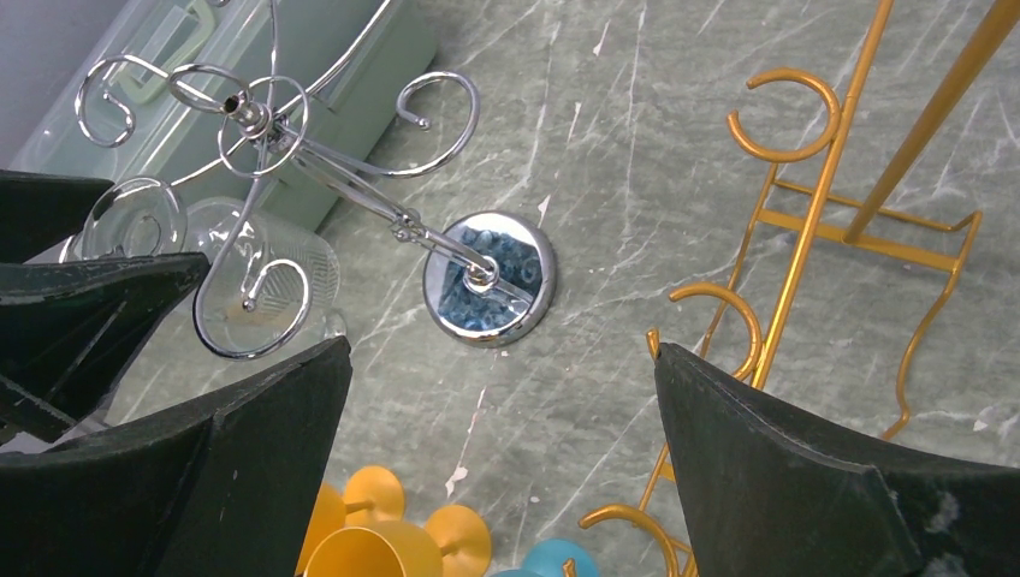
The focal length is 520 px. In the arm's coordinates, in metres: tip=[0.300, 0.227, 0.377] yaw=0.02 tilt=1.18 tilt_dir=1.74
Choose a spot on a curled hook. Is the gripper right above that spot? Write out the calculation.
Curled hook: pixel (621, 511)
Spot straight below the gripper: (649, 411)
Error right in the picture ≈ -0.029 m
Error up in the picture ≈ -0.085 m
Picture right, in the arm's axes = (cos(yaw), sin(yaw)) = (cos(0.02), sin(0.02)) = (1.000, 0.020)
Picture up, in the arm's axes = (-sin(yaw), cos(yaw)) = (-0.020, 1.000)
Move = error right × picture right + error up × picture up = -0.029 × (1.000, 0.020) + (-0.085) × (-0.020, 1.000) = (-0.027, -0.086) m
Target = tip + move = (0.300, 0.227) + (-0.027, -0.086) = (0.273, 0.141) m
Distance to move = √((-0.027)² + (-0.086)²) = 0.090 m
Lined up (within 0.02 m)? 0.090 ≥ 0.02, so no
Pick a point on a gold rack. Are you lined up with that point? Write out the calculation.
Gold rack: pixel (996, 24)
Spot straight below the gripper: (649, 411)
Error right in the picture ≈ 0.168 m
Error up in the picture ≈ 0.124 m
Picture right, in the arm's axes = (cos(yaw), sin(yaw)) = (cos(0.02), sin(0.02)) = (1.000, 0.020)
Picture up, in the arm's axes = (-sin(yaw), cos(yaw)) = (-0.020, 1.000)
Move = error right × picture right + error up × picture up = 0.168 × (1.000, 0.020) + 0.124 × (-0.020, 1.000) = (0.166, 0.127) m
Target = tip + move = (0.300, 0.227) + (0.166, 0.127) = (0.466, 0.354) m
Distance to move = √(0.166² + 0.127²) = 0.209 m
Lined up (within 0.02 m)? 0.209 ≥ 0.02, so no
